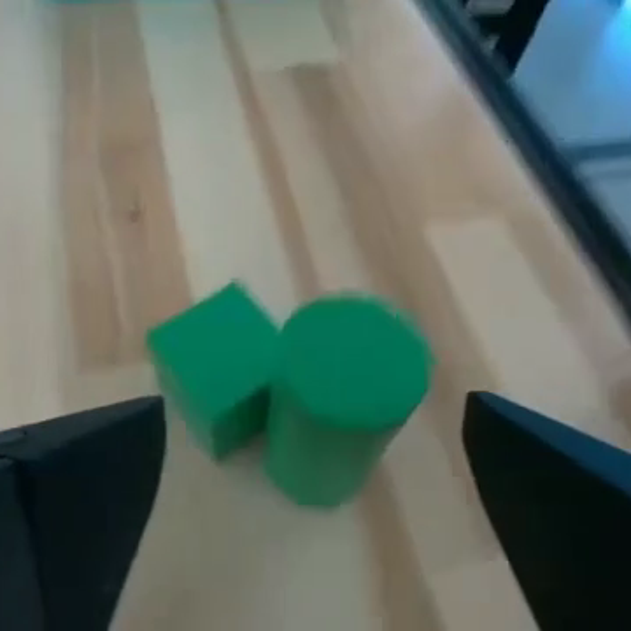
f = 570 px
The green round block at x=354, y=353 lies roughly 0.6 inches from the fingertips.
